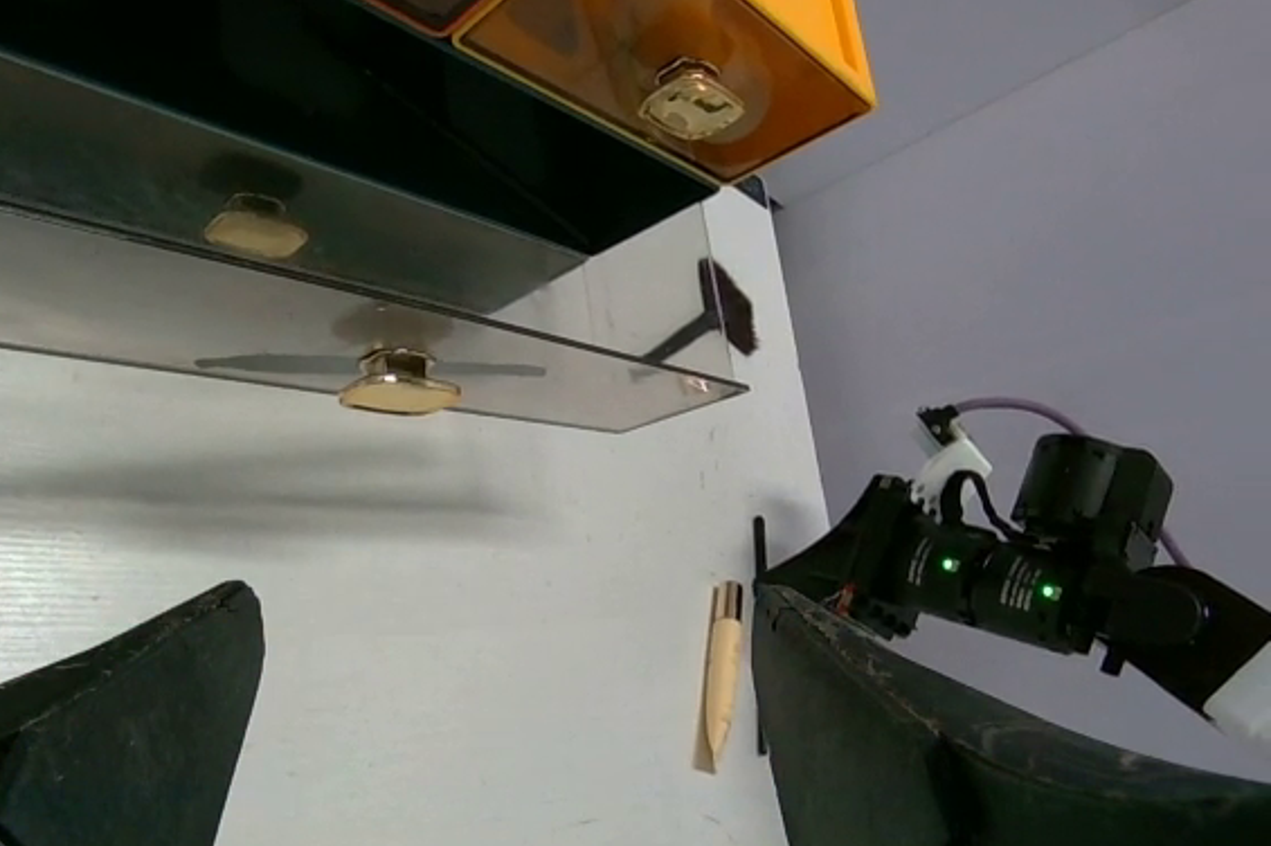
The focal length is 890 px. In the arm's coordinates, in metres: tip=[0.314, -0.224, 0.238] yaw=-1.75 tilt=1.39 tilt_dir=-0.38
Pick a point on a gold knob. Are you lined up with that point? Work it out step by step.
Gold knob: pixel (394, 385)
Where the gripper would land if lowered straight down: (26, 741)
Gap right in the image ≈ 0.042 m
Gap up in the image ≈ 0.101 m
Image right, in the arm's axes = (cos(yaw), sin(yaw)) = (cos(-1.75), sin(-1.75)) = (-0.178, -0.984)
Image up, in the arm's axes = (-sin(yaw), cos(yaw)) = (0.984, -0.178)
Move = gap right · image right + gap up · image up = 0.042 · (-0.178, -0.984) + 0.101 · (0.984, -0.178) = (0.092, -0.059) m
Goal = tip + move = (0.314, -0.224) + (0.092, -0.059) = (0.406, -0.283) m
Distance to move = √(0.092² + (-0.059)²) = 0.109 m
Lined up (within 0.02 m)? 0.109 ≥ 0.02, so no
